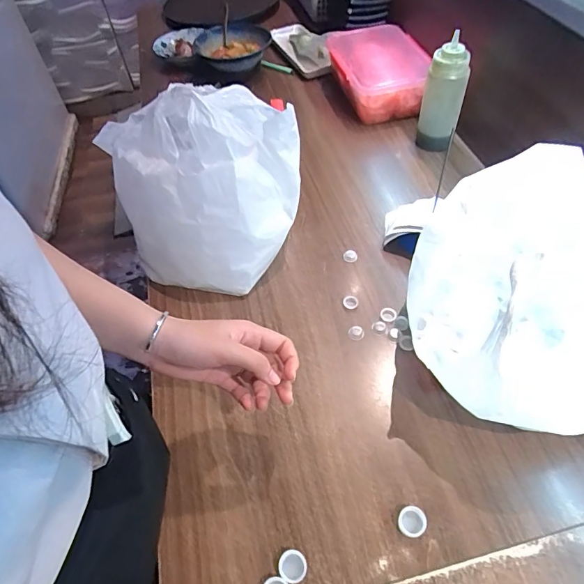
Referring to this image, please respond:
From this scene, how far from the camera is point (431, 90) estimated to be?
749mm

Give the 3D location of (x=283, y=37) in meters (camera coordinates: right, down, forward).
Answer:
(-0.020, -0.647, 1.102)

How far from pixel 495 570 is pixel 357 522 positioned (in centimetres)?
13.0

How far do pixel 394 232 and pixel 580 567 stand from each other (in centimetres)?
43.5

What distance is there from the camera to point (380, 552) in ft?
1.359

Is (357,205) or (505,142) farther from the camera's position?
(505,142)

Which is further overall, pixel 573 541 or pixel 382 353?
pixel 382 353

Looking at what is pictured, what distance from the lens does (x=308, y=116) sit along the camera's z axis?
872 mm

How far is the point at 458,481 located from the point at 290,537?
0.599 feet

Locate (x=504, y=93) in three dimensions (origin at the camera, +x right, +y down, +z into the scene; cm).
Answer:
(37.6, -35.1, 76.8)

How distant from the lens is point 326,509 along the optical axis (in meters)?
0.440

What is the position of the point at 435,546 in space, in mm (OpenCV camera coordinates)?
(138, 243, 415)

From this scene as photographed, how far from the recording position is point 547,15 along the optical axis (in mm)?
607

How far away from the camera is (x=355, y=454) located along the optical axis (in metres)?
0.473

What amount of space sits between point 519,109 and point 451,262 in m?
0.420

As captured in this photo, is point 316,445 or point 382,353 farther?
point 382,353

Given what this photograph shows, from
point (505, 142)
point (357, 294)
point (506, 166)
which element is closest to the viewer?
point (506, 166)

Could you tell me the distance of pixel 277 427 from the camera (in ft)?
1.623

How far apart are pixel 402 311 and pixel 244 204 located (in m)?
0.250

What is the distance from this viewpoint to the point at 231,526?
0.434m

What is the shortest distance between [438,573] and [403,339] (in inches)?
9.92

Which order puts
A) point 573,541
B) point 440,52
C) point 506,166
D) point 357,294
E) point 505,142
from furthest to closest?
point 505,142 > point 440,52 > point 357,294 > point 506,166 > point 573,541

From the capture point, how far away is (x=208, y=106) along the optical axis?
0.558 meters
